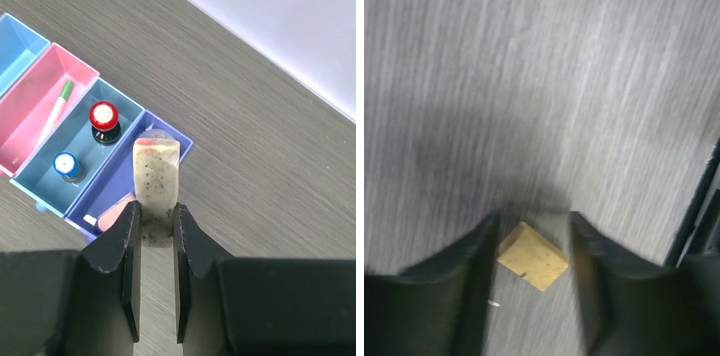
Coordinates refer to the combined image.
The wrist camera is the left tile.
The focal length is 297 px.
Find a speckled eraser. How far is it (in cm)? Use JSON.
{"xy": [156, 179], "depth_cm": 13.0}
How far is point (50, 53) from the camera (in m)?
0.38
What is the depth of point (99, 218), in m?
0.38
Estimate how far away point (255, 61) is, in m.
0.50
